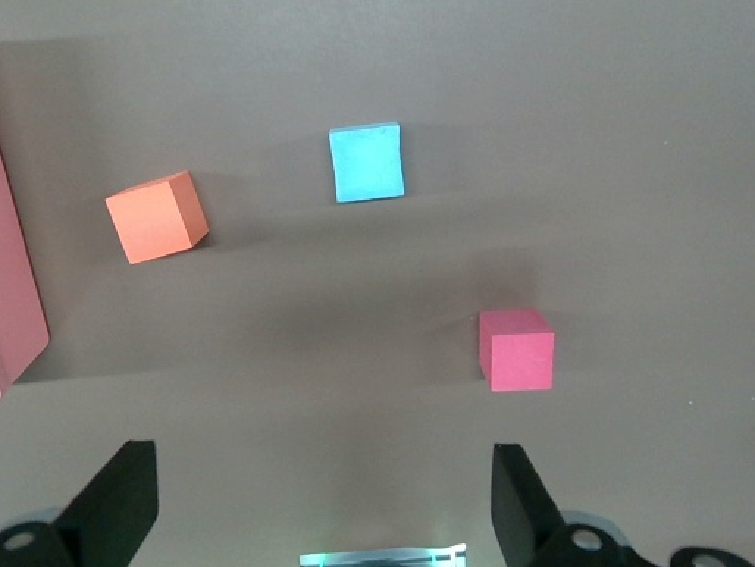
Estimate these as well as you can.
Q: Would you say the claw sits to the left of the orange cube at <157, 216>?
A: no
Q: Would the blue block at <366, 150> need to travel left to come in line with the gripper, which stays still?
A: yes
